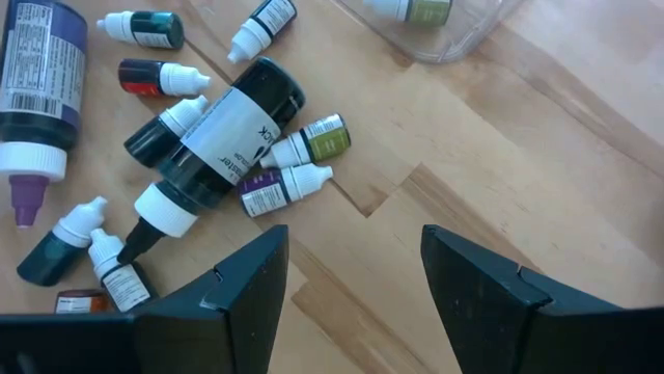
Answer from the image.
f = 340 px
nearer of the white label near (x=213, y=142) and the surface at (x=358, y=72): the white label near (x=213, y=142)
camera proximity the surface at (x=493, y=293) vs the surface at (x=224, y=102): the surface at (x=493, y=293)
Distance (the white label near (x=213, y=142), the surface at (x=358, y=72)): 3.7 inches
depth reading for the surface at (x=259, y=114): 6.4 inches
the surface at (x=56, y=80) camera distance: 6.9 inches
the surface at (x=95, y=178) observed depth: 7.4 inches
